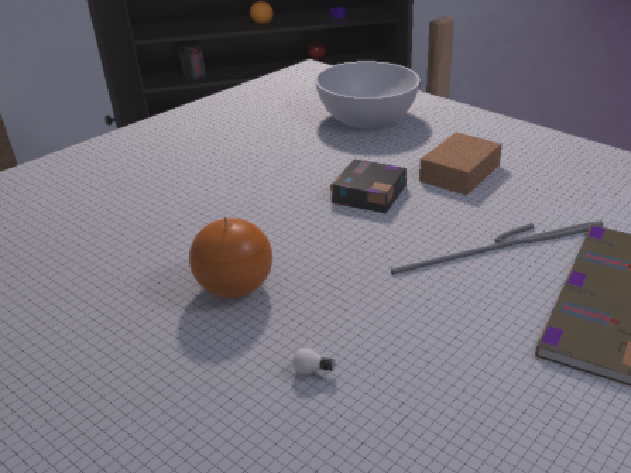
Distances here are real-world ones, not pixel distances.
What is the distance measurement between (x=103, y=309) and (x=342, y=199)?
309 mm

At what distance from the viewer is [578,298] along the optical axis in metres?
0.656

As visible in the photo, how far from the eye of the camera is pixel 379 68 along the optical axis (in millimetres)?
1107

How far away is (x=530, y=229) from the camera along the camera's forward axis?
789mm

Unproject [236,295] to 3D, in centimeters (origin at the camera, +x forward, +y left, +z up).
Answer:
(69.0, 7.7, -5.9)

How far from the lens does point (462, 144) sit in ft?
3.003

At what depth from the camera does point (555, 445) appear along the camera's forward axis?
1.711ft

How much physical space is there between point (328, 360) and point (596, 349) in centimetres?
24.5

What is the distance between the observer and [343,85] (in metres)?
1.110

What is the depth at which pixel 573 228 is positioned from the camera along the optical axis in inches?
30.68

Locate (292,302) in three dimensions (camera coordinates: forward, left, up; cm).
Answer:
(69.9, 2.1, -6.8)

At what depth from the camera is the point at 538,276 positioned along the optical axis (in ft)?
2.339

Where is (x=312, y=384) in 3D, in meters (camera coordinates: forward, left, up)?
(0.599, 0.001, -0.131)

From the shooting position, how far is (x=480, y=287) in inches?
27.64
